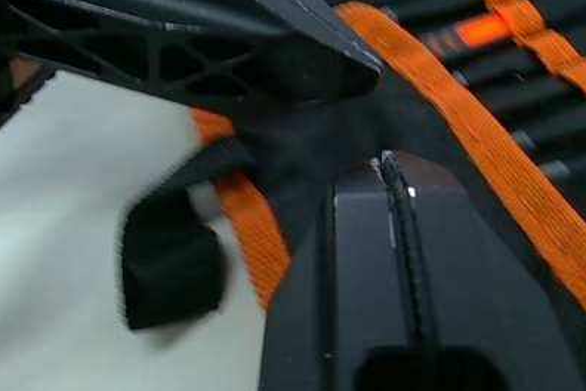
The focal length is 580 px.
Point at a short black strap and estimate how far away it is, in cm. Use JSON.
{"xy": [170, 255], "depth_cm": 12.4}
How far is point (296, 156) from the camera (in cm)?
13.9
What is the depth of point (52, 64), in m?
0.113
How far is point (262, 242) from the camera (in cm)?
13.1
